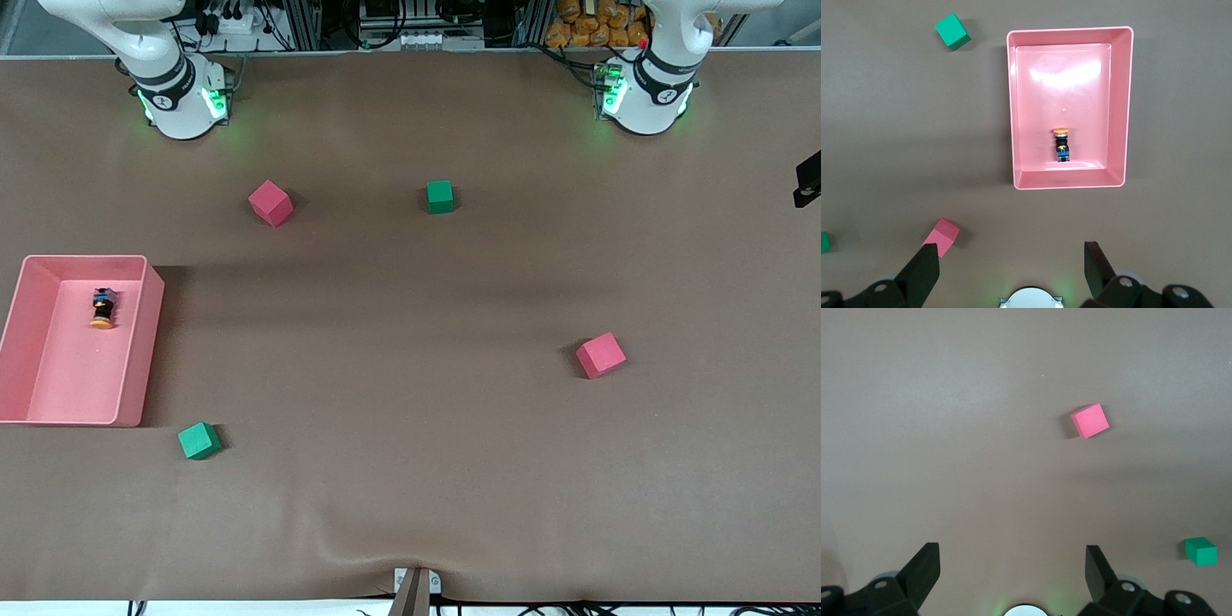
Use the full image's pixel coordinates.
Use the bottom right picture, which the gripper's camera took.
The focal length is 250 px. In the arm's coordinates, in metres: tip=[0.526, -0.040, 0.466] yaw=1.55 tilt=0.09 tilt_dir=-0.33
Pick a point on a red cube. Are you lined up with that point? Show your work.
Red cube: at (1090, 420)
Going straight down, the gripper lands at: (1029, 456)
Error right in the image ≈ 0.137 m
Error up in the image ≈ 0.088 m
Image right, in the arm's axes = (cos(yaw), sin(yaw)) = (cos(1.55), sin(1.55)) = (0.021, 1.000)
Image up, in the arm's axes = (-sin(yaw), cos(yaw)) = (-1.000, 0.021)
Move = error right × image right + error up × image up = 0.137 × (0.021, 1.000) + 0.088 × (-1.000, 0.021) = (-0.085, 0.139) m
Target = tip + move = (0.526, -0.040) + (-0.085, 0.139) = (0.441, 0.099) m
Length of the move = √((-0.085)² + 0.139²) = 0.163 m
Lined up (within 0.02 m)? 0.163 ≥ 0.02, so no
